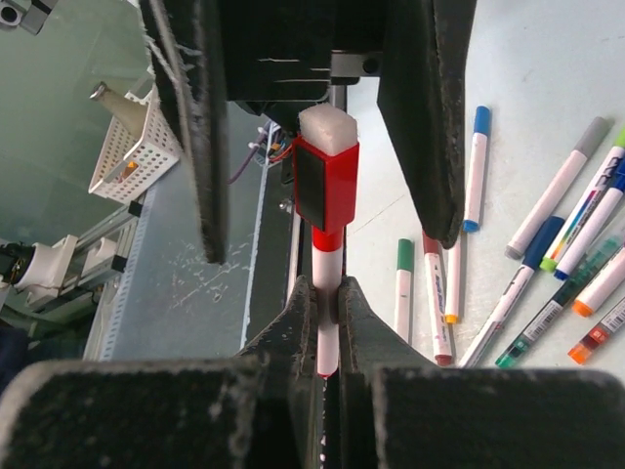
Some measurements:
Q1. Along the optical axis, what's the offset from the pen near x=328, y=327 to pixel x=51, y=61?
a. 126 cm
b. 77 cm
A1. a.

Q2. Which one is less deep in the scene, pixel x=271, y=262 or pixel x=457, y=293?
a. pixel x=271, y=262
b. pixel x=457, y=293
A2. b.

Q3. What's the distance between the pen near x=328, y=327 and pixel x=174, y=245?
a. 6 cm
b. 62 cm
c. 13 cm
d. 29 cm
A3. b.

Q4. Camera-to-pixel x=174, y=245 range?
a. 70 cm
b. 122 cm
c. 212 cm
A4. a.

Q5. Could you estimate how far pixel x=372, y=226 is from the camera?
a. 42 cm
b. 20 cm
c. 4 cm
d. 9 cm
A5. a.

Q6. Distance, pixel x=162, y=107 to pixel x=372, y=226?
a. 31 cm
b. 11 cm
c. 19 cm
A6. a.

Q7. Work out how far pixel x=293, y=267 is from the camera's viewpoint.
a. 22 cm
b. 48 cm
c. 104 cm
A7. b.

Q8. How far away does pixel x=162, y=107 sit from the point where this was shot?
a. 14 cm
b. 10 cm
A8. a.

